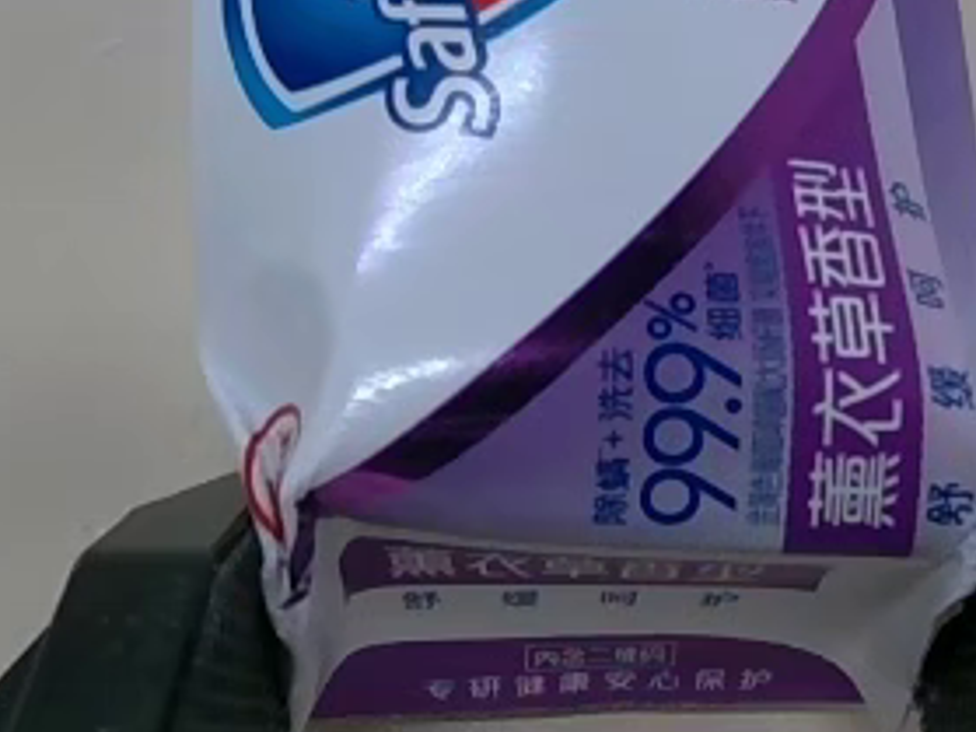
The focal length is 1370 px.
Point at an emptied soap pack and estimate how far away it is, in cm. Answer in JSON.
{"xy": [592, 211], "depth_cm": 8.0}
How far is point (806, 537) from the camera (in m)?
0.078
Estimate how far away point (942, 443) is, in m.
0.079
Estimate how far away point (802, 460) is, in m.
0.078
